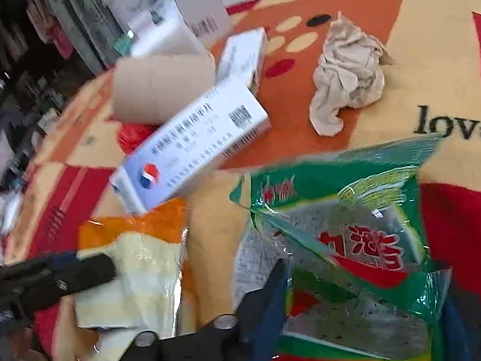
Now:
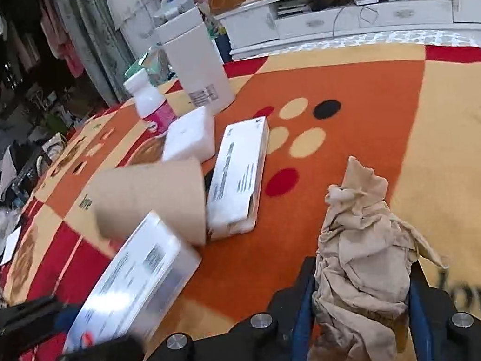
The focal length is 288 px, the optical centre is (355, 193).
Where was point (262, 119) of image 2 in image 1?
[261, 29]
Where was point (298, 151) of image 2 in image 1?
[294, 48]
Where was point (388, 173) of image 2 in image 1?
hidden
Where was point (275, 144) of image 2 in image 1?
[273, 47]
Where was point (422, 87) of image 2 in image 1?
[403, 1]
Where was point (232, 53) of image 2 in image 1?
hidden
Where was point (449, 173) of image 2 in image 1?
[425, 49]
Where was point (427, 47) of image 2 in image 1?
out of view
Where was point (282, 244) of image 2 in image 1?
[280, 105]
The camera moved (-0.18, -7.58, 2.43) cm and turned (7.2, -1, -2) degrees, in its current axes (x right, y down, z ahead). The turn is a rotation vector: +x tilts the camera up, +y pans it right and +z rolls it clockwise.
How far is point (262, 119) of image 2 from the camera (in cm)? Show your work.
In image 1: (261, 29)
Lens distortion: too large to triangulate
Estimated depth ≈ 26.2 cm
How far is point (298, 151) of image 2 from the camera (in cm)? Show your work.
In image 1: (294, 48)
Lens distortion: too large to triangulate
Estimated depth ≈ 24.7 cm
